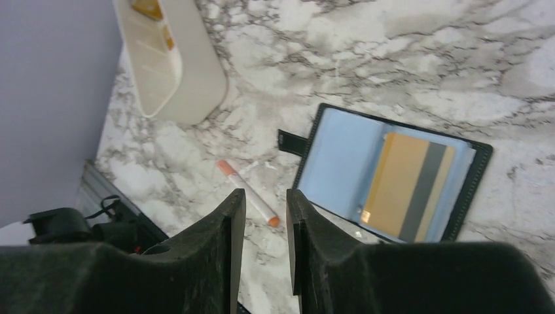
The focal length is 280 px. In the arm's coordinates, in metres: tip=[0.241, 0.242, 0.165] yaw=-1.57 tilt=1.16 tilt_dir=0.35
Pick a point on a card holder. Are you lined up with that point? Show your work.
Card holder: pixel (390, 173)
Spot straight below the gripper: (364, 197)
Error right in the image: about 0.026 m
Error up in the image: about 0.020 m
Image right, in the arm's axes = (cos(yaw), sin(yaw)) = (cos(-1.57), sin(-1.57)) = (0.001, -1.000)
Image up, in the arm's axes = (-sin(yaw), cos(yaw)) = (1.000, 0.001)
Move = error right * image right + error up * image up = 0.026 * (0.001, -1.000) + 0.020 * (1.000, 0.001) = (0.020, -0.026) m
Goal = tip + move = (0.241, 0.242) + (0.020, -0.026) = (0.261, 0.216) m
Length of the move = sqrt(0.020^2 + (-0.026)^2) = 0.033 m
Lined up (within 0.02 m)? 0.033 >= 0.02, so no
